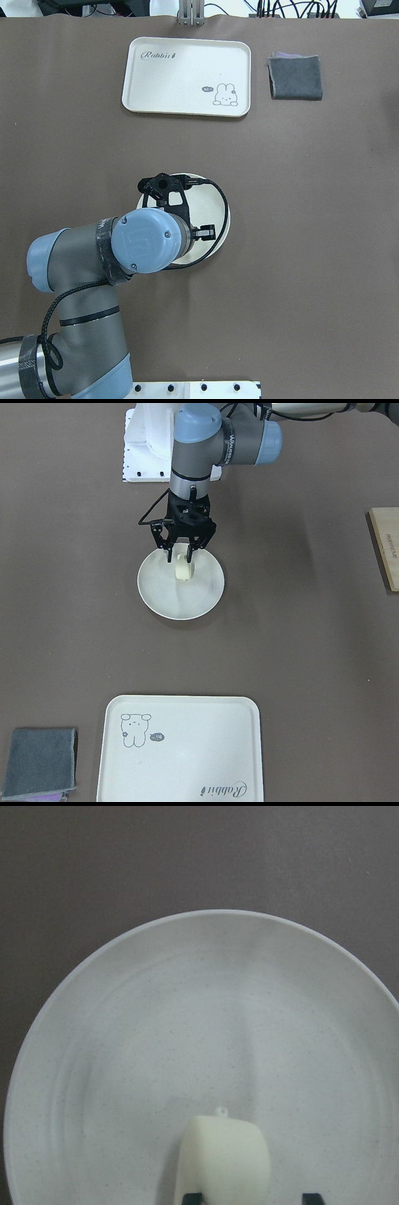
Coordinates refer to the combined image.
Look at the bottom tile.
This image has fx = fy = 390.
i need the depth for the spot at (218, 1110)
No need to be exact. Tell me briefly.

20 centimetres from the camera.

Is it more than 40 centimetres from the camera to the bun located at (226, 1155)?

No

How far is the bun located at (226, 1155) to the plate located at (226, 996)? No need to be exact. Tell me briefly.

I'd say 8 centimetres.

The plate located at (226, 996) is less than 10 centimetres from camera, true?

No

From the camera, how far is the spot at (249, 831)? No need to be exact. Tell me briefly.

It's 25 centimetres away.

